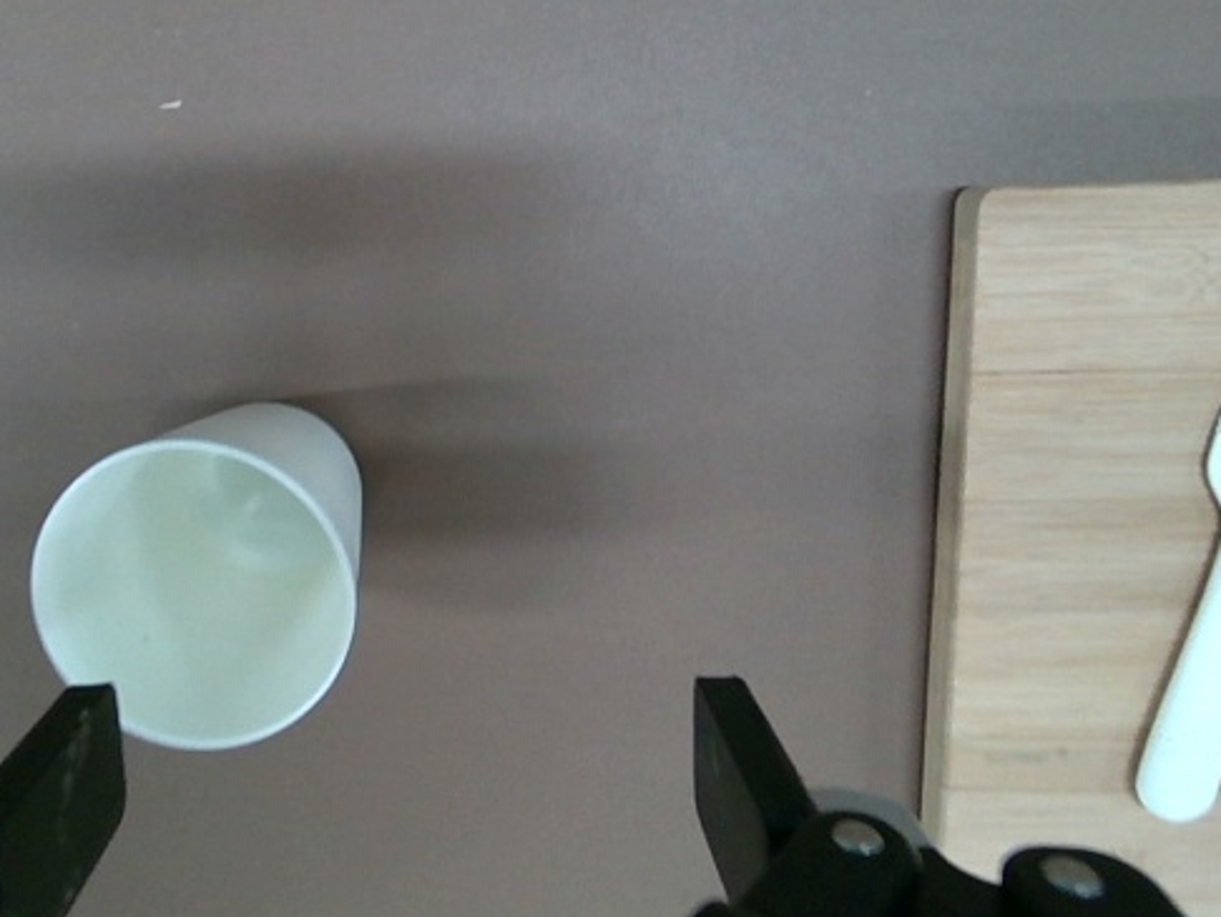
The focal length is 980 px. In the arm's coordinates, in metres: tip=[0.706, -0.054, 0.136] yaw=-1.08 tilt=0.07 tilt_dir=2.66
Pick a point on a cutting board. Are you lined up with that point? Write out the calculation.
Cutting board: at (1109, 307)
Spot straight below the gripper: (455, 468)
Gap right in the picture ≈ 0.184 m
Gap up in the picture ≈ 0.051 m
Picture right, in the arm's axes = (cos(yaw), sin(yaw)) = (cos(-1.08), sin(-1.08)) = (0.471, -0.882)
Picture up, in the arm's axes = (-sin(yaw), cos(yaw)) = (0.882, 0.471)
Move = gap right * picture right + gap up * picture up = 0.184 * (0.471, -0.882) + 0.051 * (0.882, 0.471) = (0.132, -0.138) m
Goal = tip + move = (0.706, -0.054) + (0.132, -0.138) = (0.838, -0.192) m
Length of the move = sqrt(0.132^2 + (-0.138)^2) = 0.191 m
Lined up (within 0.02 m)? 0.191 >= 0.02, so no
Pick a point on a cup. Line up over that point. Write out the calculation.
Cup: at (194, 571)
Spot straight below the gripper: (455, 468)
Gap right in the picture ≈ -0.075 m
Gap up in the picture ≈ -0.024 m
Picture right, in the arm's axes = (cos(yaw), sin(yaw)) = (cos(-1.08), sin(-1.08)) = (0.471, -0.882)
Picture up, in the arm's axes = (-sin(yaw), cos(yaw)) = (0.882, 0.471)
Move = gap right * picture right + gap up * picture up = -0.075 * (0.471, -0.882) + (-0.024) * (0.882, 0.471) = (-0.056, 0.055) m
Goal = tip + move = (0.706, -0.054) + (-0.056, 0.055) = (0.650, 0.001) m
Length of the move = sqrt((-0.056)^2 + 0.055^2) = 0.078 m
Already lined up (within 0.02 m)? 0.078 >= 0.02, so no
